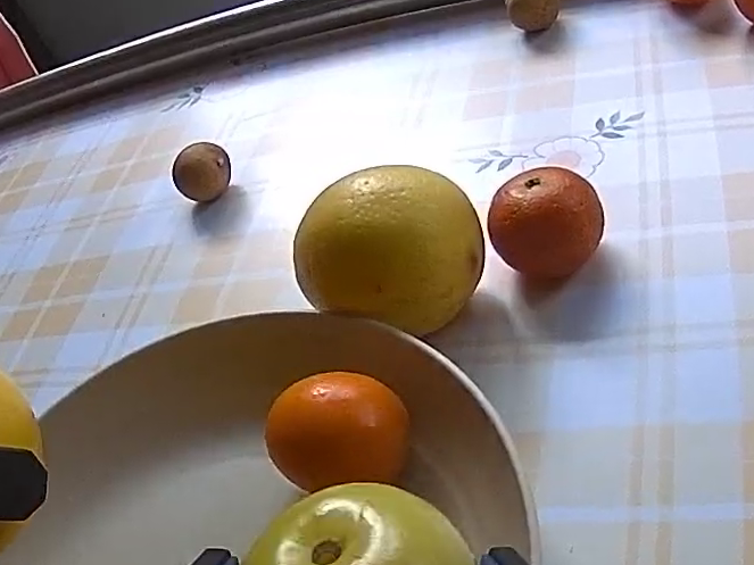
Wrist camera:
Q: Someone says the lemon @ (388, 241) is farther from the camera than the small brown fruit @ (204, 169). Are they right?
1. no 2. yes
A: 1
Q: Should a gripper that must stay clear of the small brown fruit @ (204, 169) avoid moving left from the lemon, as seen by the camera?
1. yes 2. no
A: 1
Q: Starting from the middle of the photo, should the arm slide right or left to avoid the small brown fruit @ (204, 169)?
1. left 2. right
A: 2
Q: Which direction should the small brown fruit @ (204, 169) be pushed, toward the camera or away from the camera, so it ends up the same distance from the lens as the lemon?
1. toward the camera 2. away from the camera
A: 1
